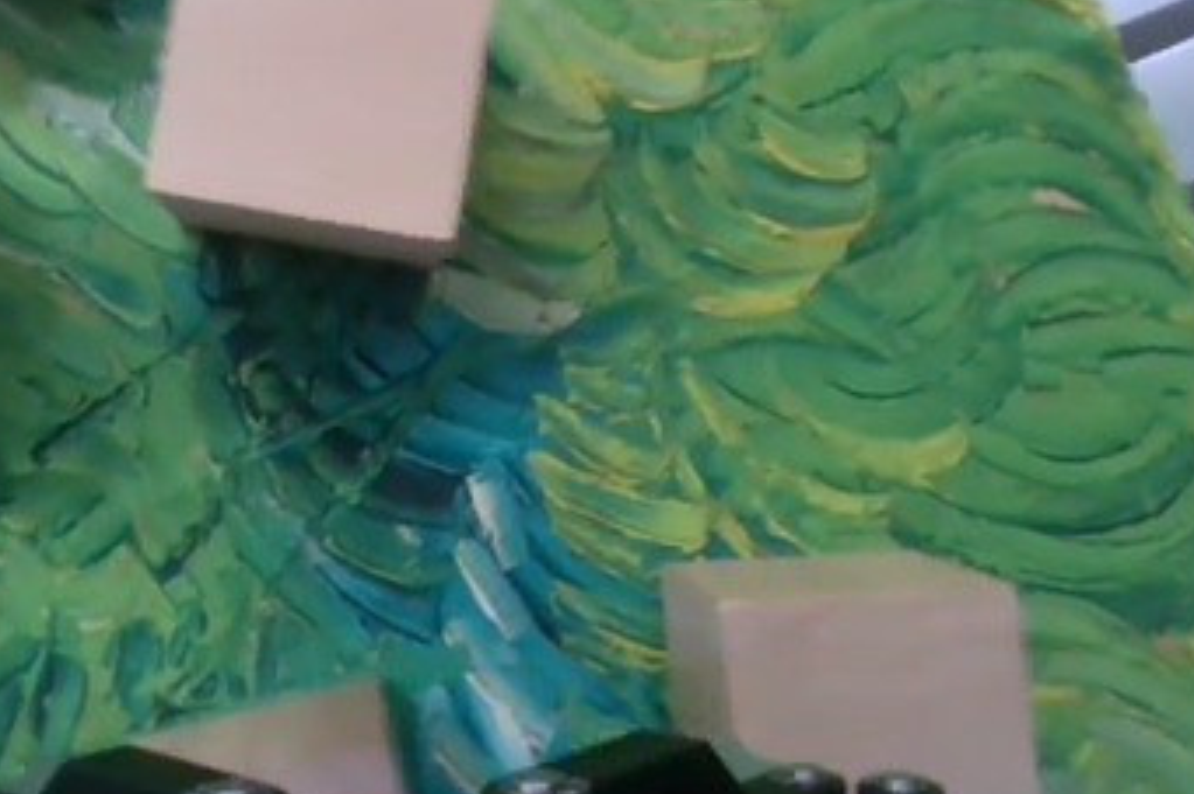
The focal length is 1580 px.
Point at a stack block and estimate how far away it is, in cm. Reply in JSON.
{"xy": [842, 655], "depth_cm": 29.9}
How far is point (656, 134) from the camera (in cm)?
36.4
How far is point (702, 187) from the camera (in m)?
0.36
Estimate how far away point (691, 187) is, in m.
0.36
